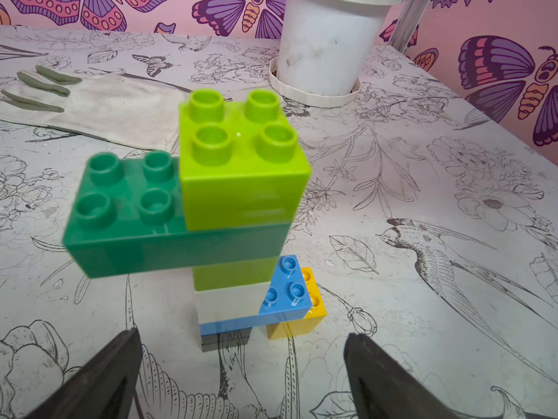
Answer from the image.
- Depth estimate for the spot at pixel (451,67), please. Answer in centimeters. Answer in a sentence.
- The camera sees the spot at pixel (451,67) at a depth of 61.3 centimeters.
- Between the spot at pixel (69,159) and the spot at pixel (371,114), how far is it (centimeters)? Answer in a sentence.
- The estimated distance from the spot at pixel (69,159) to the spot at pixel (371,114) is 43.3 centimeters.
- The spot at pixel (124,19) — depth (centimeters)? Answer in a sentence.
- The spot at pixel (124,19) has a depth from the camera of 49.1 centimeters.
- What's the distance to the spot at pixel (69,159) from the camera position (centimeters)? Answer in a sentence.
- In this image, the depth of the spot at pixel (69,159) is roughly 23.4 centimeters.
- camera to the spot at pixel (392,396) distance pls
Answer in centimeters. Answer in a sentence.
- In camera coordinates, the spot at pixel (392,396) has a depth of 7.2 centimeters.
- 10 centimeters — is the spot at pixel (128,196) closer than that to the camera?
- Yes
